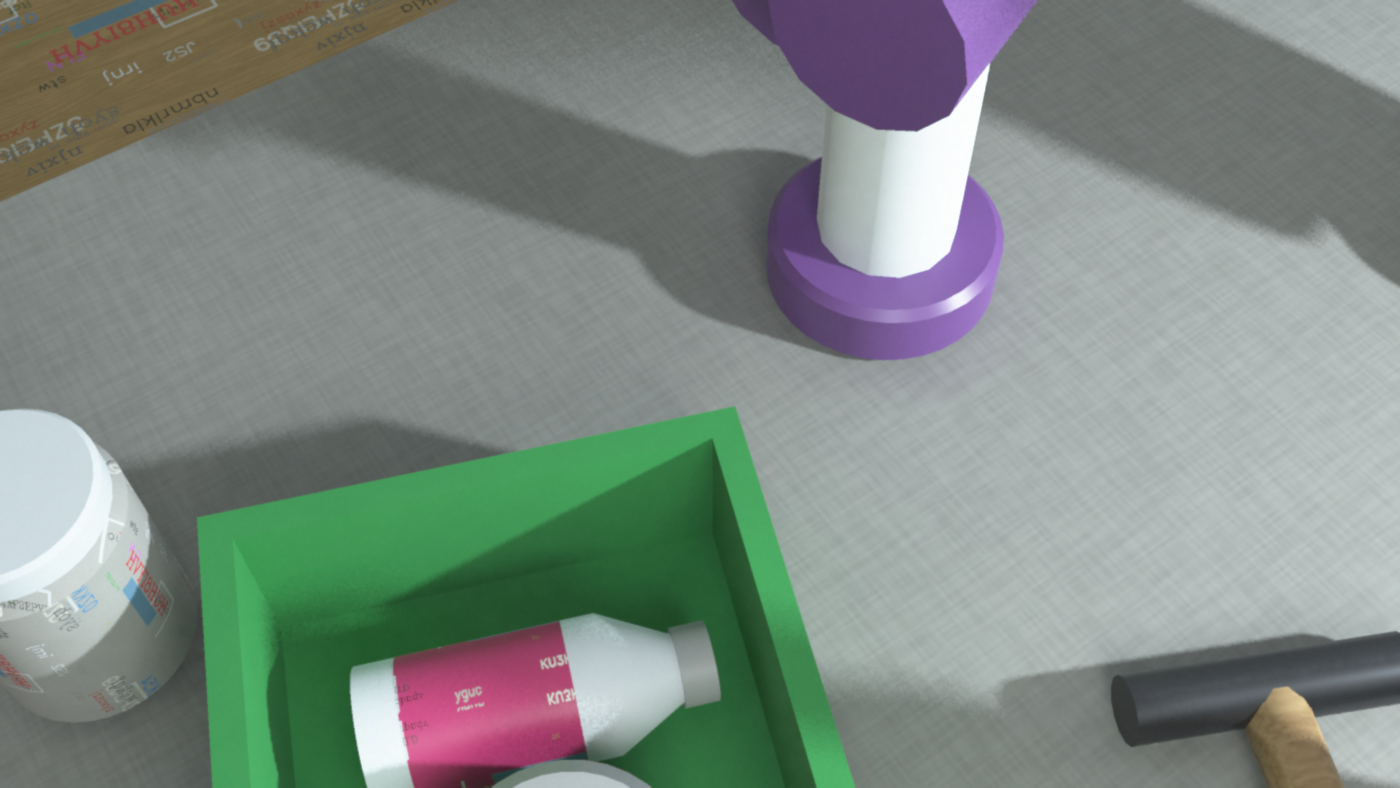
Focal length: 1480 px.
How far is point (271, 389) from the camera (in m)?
0.656
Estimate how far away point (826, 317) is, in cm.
64.5
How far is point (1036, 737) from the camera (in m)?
0.560
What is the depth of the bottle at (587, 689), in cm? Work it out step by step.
Real size ~ 12.7 cm
Opposite edges: (357, 741), (714, 661)
Size in pixels = sqrt((714 - 357)**2 + (741 - 661)**2) = 366 px
Depth = focal length * real size / size in pixels = 1480 * 12.7 / 366 = 51.4 cm
